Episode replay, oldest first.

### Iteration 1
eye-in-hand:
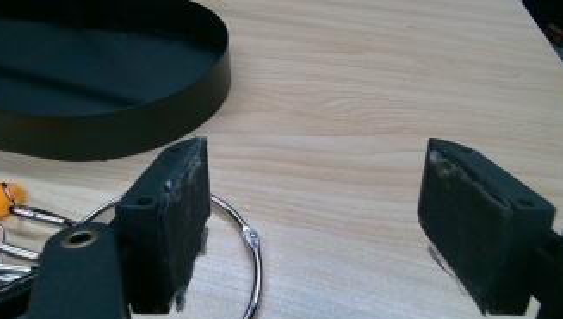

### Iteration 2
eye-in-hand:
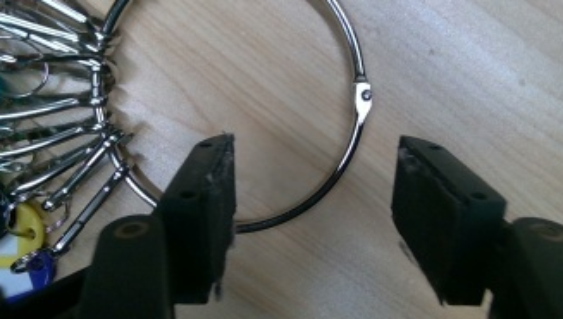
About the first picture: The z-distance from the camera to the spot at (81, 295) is 0.055m.
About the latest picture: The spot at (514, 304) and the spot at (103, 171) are 0.117m apart.
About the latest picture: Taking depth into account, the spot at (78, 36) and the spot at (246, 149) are 0.060m apart.
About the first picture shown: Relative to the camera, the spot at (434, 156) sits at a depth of 0.093m.
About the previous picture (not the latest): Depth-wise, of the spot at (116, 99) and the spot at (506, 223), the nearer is the spot at (506, 223).
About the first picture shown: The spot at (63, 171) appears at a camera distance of 0.195m.
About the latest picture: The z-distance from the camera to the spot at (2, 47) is 0.113m.
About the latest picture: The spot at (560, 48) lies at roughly 0.119m from the camera.
